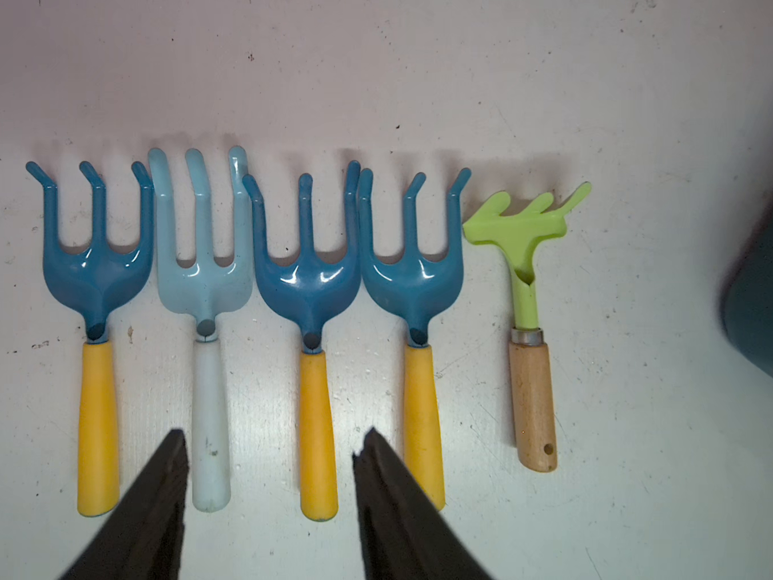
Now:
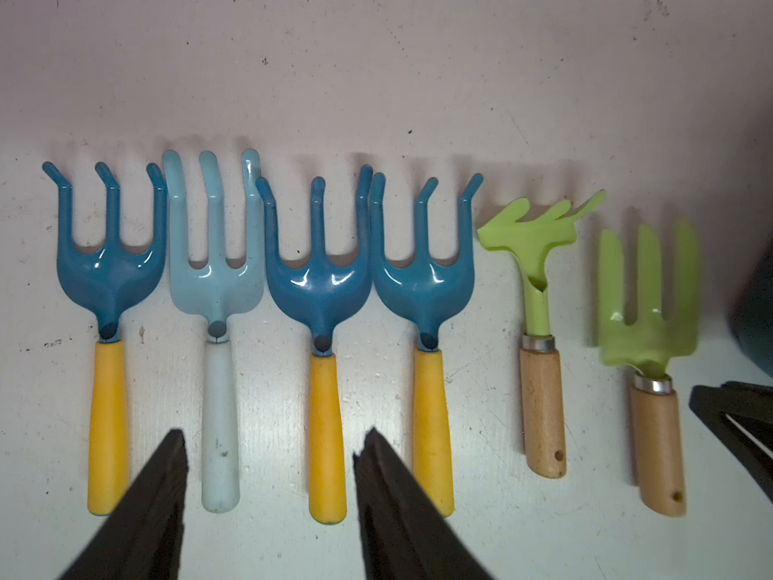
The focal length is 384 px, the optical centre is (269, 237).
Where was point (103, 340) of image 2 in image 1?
[91, 341]
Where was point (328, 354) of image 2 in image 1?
[318, 351]
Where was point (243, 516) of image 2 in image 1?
[235, 515]
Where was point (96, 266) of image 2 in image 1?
[83, 266]
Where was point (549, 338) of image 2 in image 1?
[537, 332]
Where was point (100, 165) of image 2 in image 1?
[84, 164]
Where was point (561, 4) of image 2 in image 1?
out of view
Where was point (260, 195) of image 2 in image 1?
[247, 193]
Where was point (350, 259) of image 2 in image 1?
[339, 255]
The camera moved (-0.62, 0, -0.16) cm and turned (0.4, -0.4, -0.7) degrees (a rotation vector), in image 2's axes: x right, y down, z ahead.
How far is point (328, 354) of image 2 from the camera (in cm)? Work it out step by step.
Match in image 1: (318, 351)
Lens distortion: small
Corrected for the turn = (318, 351) rotated by (-0.4, 0.4, 0.7) degrees = (319, 355)
Disparity in x = 319 - 328 = -9 px, too small to triangulate
Depth ≈ 25.5 cm
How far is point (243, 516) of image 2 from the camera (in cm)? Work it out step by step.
Match in image 1: (235, 515)
Lens distortion: small, but non-square pixels can throw off triangulation
Depth ≈ 26.7 cm
